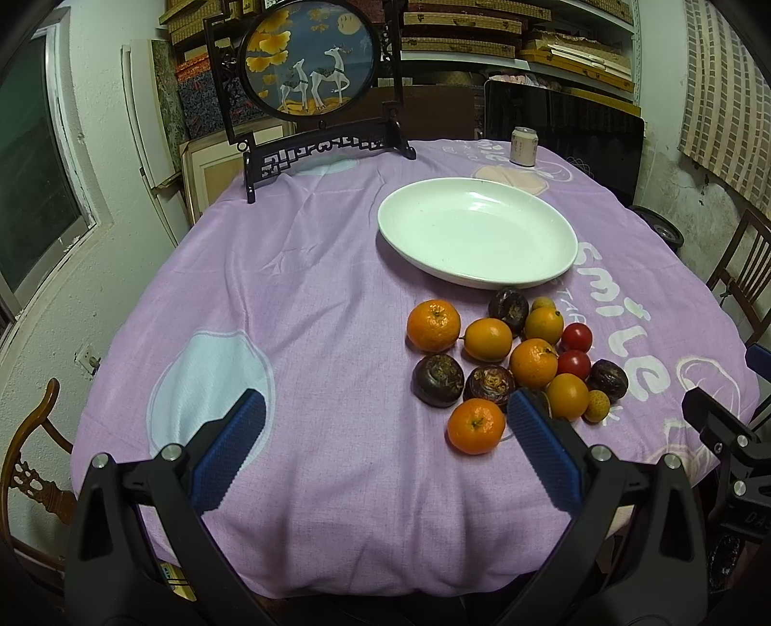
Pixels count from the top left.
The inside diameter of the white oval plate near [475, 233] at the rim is 25 centimeters.
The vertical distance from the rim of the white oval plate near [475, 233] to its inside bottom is 3 centimeters.
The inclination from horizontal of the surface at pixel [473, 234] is 1 degree.
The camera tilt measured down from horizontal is 46 degrees.
